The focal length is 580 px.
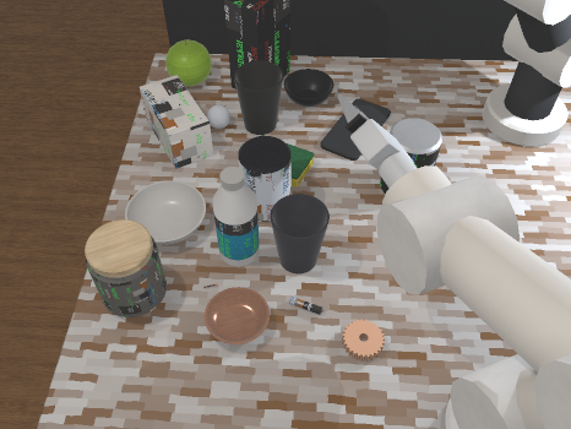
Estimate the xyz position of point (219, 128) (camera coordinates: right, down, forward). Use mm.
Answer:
(-112, -146, 981)

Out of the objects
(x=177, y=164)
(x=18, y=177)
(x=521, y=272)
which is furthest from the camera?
(x=18, y=177)

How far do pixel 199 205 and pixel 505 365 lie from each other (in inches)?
18.82

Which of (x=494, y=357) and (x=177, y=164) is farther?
(x=177, y=164)

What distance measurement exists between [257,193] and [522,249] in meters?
0.375

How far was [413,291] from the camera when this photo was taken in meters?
0.636

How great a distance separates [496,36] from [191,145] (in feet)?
2.419

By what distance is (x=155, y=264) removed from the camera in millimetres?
712

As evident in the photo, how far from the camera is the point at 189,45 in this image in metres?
1.021

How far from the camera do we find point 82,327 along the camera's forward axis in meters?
0.745

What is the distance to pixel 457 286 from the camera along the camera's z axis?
1.879 feet

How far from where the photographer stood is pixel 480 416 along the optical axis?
56.2 cm

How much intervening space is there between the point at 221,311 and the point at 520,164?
1.769ft

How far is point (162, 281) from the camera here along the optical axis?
0.751 meters

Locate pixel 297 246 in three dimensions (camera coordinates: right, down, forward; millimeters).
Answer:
(14, 42, 739)

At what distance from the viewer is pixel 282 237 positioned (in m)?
0.733

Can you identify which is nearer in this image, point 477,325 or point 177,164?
point 477,325

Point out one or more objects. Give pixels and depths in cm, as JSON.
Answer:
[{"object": "bowl", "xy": [308, 87], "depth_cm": 105.8}, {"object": "can", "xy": [266, 170], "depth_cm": 78.0}, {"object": "gear", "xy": [359, 346], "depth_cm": 71.7}]
